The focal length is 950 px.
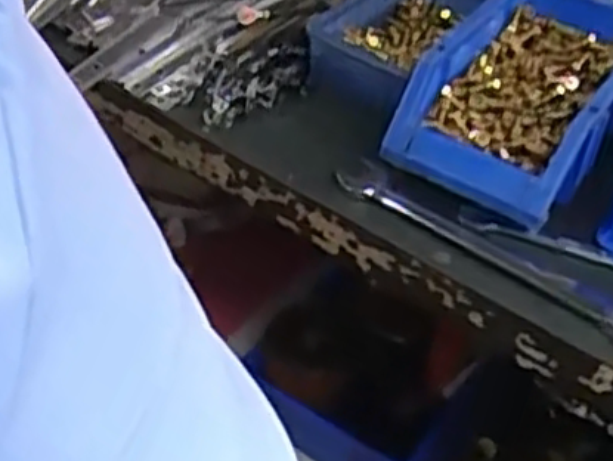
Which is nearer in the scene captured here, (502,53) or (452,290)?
(452,290)

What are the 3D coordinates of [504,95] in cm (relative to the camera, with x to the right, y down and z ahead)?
(13.1, -9.0, 64.9)

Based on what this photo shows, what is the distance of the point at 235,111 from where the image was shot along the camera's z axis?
68.7 cm

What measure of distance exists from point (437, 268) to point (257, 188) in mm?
134

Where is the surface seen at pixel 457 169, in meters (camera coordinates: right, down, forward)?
(0.094, -0.038, 0.606)

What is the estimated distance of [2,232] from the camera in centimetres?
18.7

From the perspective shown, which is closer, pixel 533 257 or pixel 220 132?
pixel 533 257

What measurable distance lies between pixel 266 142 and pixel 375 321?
0.231 meters

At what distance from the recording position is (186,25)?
0.733 meters

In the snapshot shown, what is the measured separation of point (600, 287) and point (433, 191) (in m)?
0.115

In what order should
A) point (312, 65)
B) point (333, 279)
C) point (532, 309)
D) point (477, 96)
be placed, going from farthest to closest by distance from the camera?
point (333, 279) > point (312, 65) > point (477, 96) > point (532, 309)

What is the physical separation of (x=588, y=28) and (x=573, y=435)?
1.351 ft

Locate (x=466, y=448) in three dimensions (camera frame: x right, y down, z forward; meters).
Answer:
(0.154, 0.211, 0.933)

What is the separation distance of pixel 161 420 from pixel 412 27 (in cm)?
57.8

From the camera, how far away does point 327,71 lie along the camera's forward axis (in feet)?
2.288

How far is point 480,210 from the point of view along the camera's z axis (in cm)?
60.2

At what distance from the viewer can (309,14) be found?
0.742m

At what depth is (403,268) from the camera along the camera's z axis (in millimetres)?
594

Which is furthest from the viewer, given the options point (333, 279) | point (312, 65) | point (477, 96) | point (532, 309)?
point (333, 279)

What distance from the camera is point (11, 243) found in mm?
190

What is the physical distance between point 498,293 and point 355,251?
0.308ft

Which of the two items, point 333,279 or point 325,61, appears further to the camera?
point 333,279

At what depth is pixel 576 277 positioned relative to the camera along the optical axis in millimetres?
586
